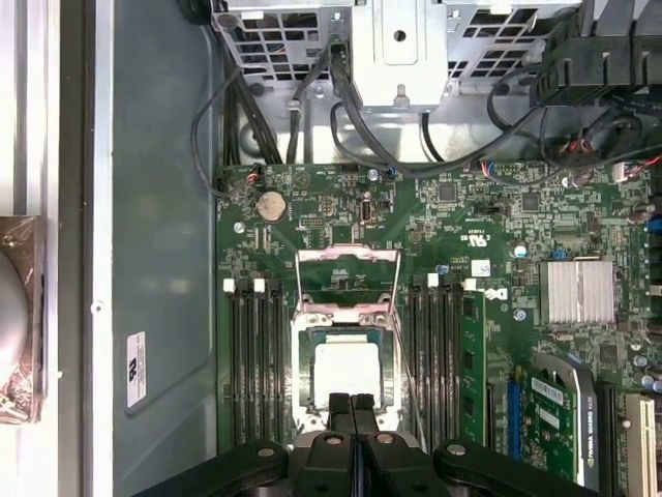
> Give me the depth of the white sticker at (136, 369). In m, please. Leave out the unit.
0.18
> What's the depth to the case wall at (164, 259) in m? Leave out the unit.
0.21
> What's the z-distance of the surface at (593, 223) from the camera in m? Leave out the unit.
0.28
> What depth does the camera see the surface at (344, 300) at in m? Leave out the unit.
0.29
> which is deeper the surface at (133, 214) or the cpu cover at (348, 252)
cpu cover at (348, 252)
> Give the depth of the surface at (656, 293) relative to the camera. In m, please. Leave out the unit.
0.28
> What's the camera's distance to the surface at (26, 42) in m? Leave out the unit.
0.32
> how far away is the surface at (596, 282) from the camera in this shot
In m, please. Leave out the unit.
0.27
